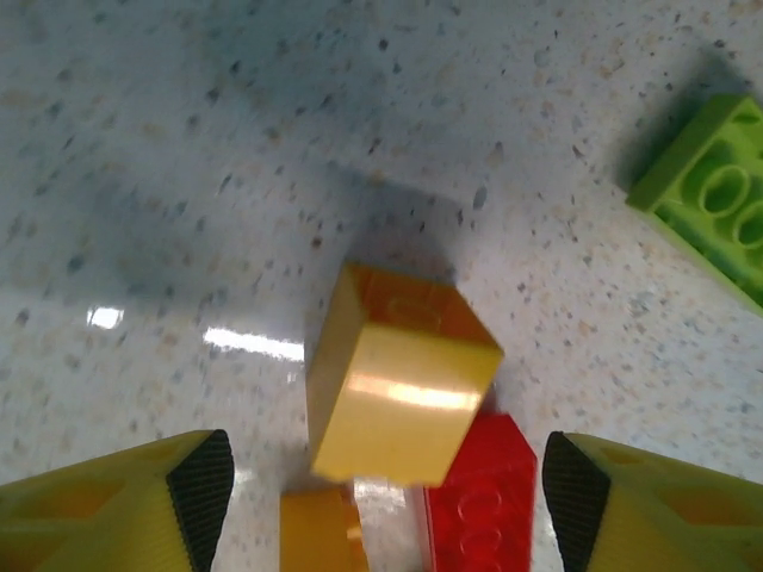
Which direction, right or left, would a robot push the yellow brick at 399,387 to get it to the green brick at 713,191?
Right.
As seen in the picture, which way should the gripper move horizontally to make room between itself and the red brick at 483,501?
Left.
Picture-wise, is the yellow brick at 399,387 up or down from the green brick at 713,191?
Down.
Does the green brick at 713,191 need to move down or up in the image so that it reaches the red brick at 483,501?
Down.
